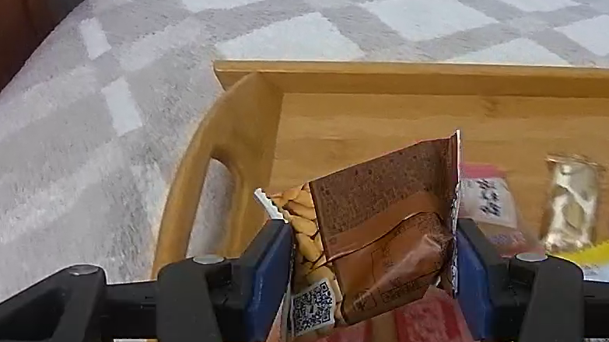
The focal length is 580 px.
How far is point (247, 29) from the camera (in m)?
0.444
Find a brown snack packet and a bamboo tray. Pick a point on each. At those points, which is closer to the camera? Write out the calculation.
Brown snack packet: pixel (375, 225), depth: about 14.9 cm
Bamboo tray: pixel (288, 123), depth: about 33.2 cm
Comparison: 14.9 < 33.2
Closer to the camera: brown snack packet
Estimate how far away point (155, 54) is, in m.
0.410
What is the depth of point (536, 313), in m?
0.081
